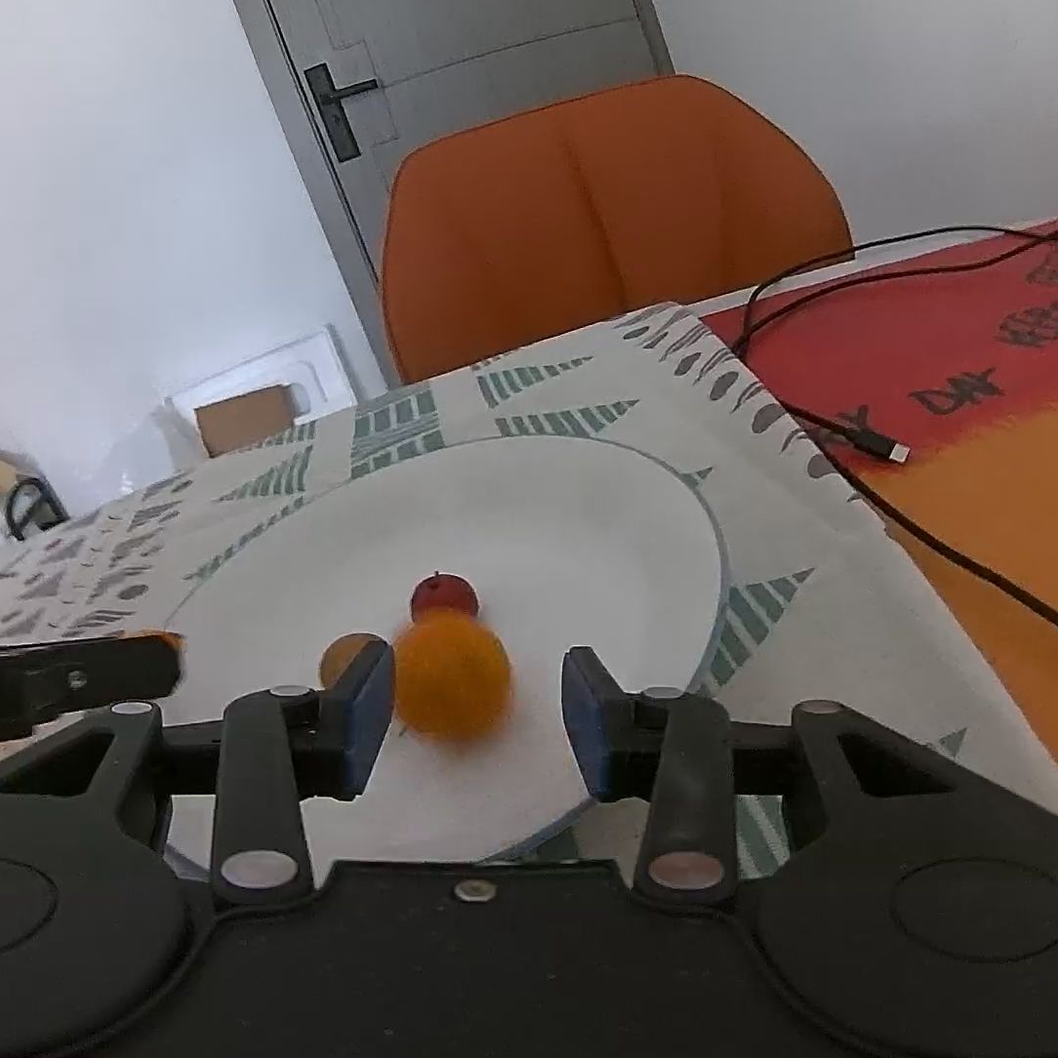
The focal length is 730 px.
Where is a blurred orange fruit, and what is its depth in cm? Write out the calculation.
Pixel: (455, 676)
Endpoints: (453, 608), (453, 746)
Size in pixels = 746 - 608 = 138 px
Physical size ≈ 4.2 cm
Distance from the camera = focal length × physical size / size in pixels = 730 × 4.2 / 138 = 22.2 cm
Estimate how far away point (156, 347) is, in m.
1.67
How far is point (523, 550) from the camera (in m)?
0.27
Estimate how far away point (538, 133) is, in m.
0.71
